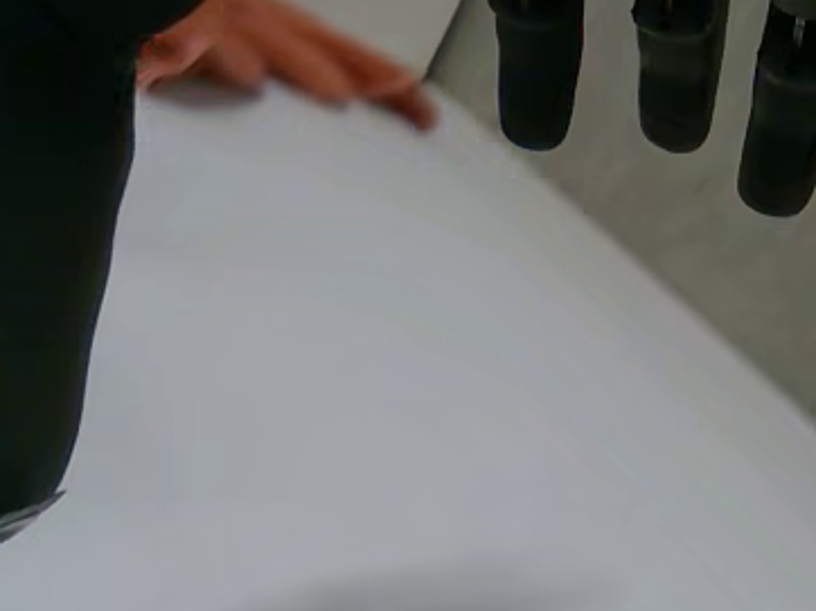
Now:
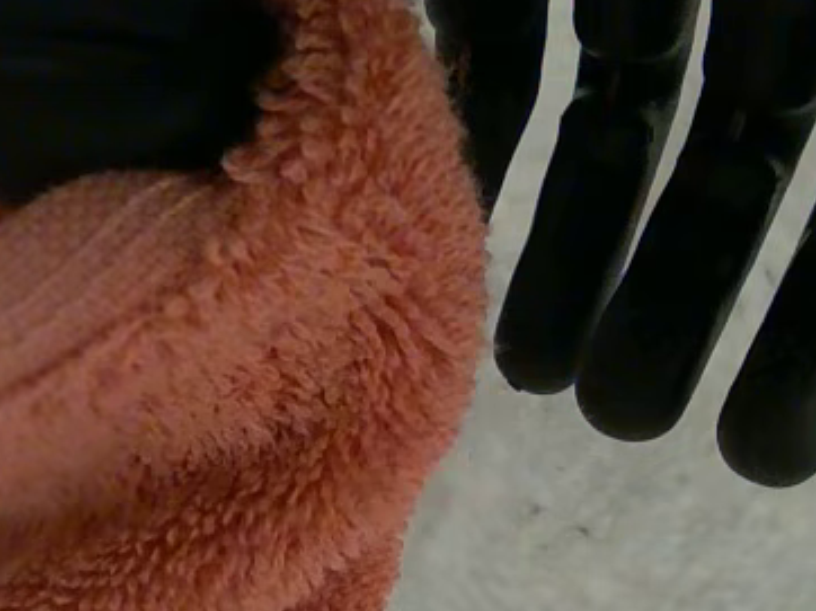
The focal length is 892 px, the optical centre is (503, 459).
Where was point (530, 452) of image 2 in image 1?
out of view
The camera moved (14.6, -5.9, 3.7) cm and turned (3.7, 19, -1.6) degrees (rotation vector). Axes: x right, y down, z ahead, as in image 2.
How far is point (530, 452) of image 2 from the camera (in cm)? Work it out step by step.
Match in image 1: out of view, so can't triangulate
Estimated depth ≈ 64.9 cm
